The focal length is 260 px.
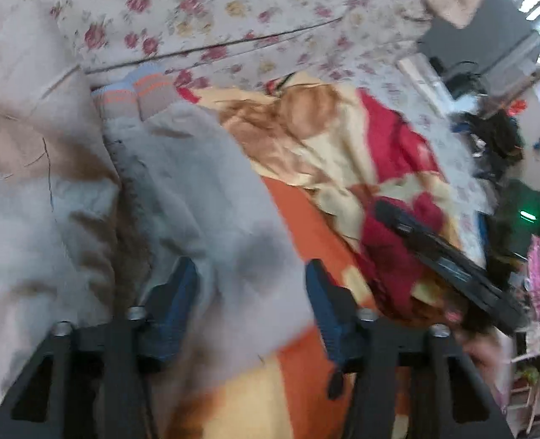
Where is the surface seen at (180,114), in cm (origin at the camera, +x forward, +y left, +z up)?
(19.8, 7.4, 8.8)

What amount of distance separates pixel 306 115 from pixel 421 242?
0.236 meters

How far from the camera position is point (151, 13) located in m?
0.197

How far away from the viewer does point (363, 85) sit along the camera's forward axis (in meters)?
0.377

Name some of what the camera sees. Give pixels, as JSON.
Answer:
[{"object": "grey-beige jacket", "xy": [42, 231]}]

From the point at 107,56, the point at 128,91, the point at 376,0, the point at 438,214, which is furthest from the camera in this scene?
the point at 376,0

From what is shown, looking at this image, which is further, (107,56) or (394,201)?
(394,201)

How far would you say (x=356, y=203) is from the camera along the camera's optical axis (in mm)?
320

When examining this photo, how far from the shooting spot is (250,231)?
0.578ft

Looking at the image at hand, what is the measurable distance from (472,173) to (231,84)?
18.64 inches

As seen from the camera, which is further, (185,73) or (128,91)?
(185,73)

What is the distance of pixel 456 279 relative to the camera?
15.4 cm

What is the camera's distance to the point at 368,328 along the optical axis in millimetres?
73

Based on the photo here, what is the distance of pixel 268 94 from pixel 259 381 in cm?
35.9

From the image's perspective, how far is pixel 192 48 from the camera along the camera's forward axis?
0.248 m

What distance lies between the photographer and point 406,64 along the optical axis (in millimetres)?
454

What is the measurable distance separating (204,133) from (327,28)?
0.293m

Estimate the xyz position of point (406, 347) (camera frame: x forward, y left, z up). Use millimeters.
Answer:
(67, -44, -41)
